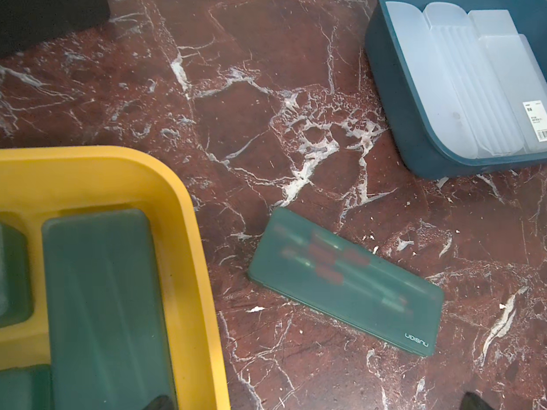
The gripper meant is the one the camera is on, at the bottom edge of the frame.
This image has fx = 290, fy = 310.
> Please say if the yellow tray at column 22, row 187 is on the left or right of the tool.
left
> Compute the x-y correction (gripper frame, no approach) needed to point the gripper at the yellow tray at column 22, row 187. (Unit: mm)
left 202, up 26
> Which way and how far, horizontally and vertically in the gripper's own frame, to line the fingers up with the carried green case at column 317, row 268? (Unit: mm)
right 2, down 63
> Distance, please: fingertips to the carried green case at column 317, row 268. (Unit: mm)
188
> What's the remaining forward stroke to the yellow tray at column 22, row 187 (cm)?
13.4
